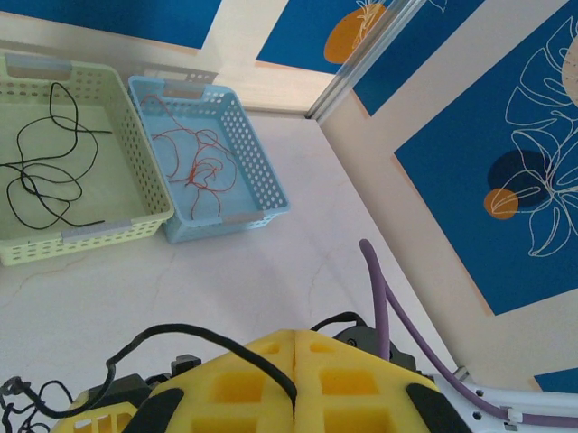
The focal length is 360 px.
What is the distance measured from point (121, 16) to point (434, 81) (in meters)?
0.610

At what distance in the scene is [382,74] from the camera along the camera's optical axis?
0.848 metres

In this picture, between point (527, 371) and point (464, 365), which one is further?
point (464, 365)

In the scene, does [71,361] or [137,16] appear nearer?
[71,361]

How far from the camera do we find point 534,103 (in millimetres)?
631

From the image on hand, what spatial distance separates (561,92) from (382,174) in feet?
1.249

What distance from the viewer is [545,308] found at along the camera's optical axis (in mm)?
654

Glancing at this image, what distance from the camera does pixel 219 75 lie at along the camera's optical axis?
733 mm

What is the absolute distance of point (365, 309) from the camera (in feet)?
2.336

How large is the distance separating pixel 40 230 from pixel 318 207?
517 mm

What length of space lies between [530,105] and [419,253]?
37.4 cm

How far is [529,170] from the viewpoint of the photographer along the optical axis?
647 mm

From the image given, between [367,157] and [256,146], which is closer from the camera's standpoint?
[256,146]

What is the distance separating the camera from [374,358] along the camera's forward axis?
7.4cm

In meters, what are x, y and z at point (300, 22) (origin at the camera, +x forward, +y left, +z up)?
(0.702, -0.021, 0.386)

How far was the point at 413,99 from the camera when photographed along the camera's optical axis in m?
0.798

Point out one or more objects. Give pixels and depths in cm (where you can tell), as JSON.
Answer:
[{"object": "black strand", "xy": [181, 330]}, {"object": "thin red cable", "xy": [194, 167]}, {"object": "yellow-green basket", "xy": [99, 230], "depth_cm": 43.3}, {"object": "blue basket", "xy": [244, 216], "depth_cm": 56.5}]

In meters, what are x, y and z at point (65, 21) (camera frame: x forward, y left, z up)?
(0.512, 0.327, 0.284)
